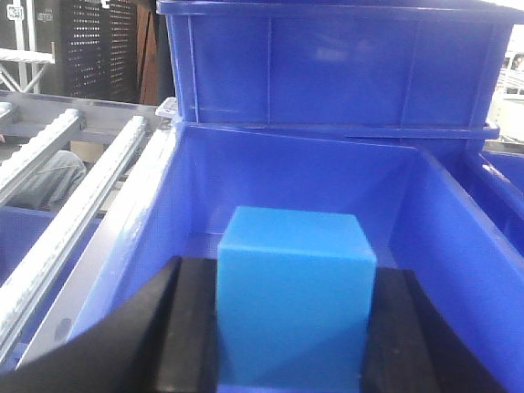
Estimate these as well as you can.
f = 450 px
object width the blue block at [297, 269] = 3.3 cm.
